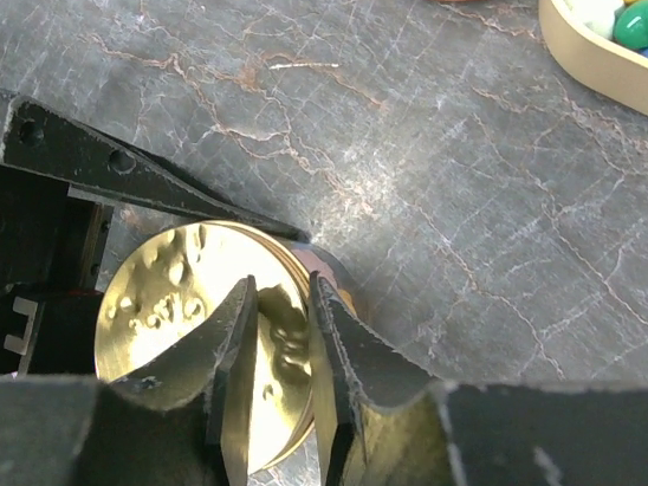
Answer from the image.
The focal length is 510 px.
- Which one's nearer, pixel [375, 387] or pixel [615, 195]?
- Pixel [375, 387].
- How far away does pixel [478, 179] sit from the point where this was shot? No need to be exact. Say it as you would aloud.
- Twenty centimetres.
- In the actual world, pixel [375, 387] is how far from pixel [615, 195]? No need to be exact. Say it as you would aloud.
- Fifteen centimetres.
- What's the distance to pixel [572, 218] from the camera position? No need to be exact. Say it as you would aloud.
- Nineteen centimetres.
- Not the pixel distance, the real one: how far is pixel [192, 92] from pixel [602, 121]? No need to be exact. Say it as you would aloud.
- Eighteen centimetres.
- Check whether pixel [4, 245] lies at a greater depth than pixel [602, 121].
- No.
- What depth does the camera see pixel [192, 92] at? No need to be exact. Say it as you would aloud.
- Twenty-five centimetres.
